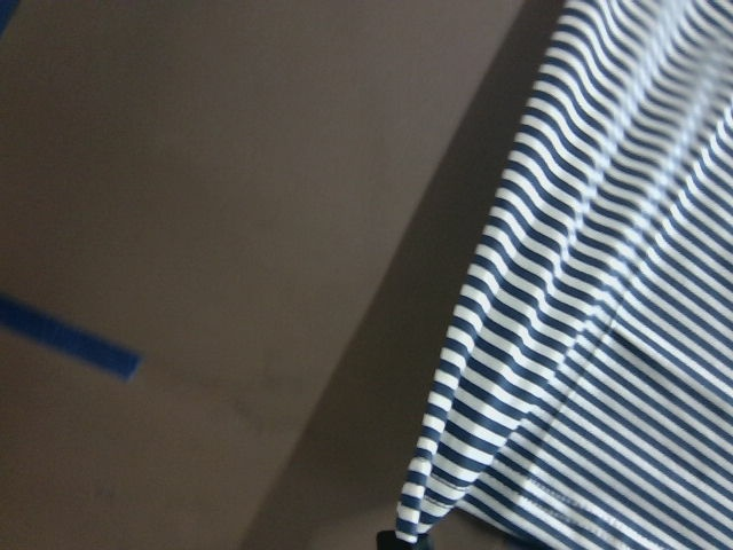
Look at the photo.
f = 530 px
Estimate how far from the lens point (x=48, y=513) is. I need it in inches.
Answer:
7.1
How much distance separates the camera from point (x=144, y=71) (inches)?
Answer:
7.2
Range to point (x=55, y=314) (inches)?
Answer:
7.1
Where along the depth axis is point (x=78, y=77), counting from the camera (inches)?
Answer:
7.1
